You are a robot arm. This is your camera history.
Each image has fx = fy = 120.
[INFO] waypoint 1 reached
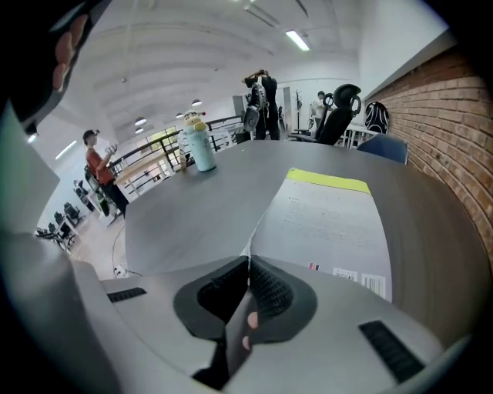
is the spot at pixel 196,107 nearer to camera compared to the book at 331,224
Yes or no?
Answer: No.
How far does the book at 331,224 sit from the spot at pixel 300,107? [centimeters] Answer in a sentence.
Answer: I get 542.3 cm.
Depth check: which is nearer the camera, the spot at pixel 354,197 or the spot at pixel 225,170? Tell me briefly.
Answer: Looks like the spot at pixel 354,197.
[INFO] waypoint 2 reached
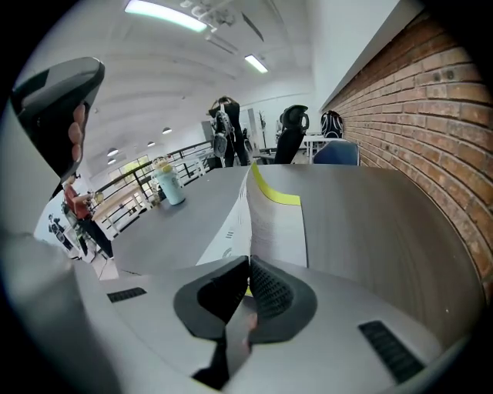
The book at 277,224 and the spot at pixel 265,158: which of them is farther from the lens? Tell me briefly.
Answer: The spot at pixel 265,158, by depth.
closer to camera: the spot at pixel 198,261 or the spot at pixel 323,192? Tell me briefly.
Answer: The spot at pixel 198,261, by the look of it.
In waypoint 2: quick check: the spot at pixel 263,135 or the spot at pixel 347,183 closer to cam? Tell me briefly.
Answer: The spot at pixel 347,183, by the look of it.
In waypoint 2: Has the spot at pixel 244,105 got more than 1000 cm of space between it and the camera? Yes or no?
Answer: No.
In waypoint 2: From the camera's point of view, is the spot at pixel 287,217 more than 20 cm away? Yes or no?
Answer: Yes.
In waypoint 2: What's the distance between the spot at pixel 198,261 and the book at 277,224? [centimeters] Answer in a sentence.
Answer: That's roughly 18.1 cm.
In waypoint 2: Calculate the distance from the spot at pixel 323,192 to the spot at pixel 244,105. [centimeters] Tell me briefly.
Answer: Around 578.5 cm, point to point.
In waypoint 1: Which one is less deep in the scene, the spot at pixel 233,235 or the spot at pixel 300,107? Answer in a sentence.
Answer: The spot at pixel 233,235 is closer to the camera.
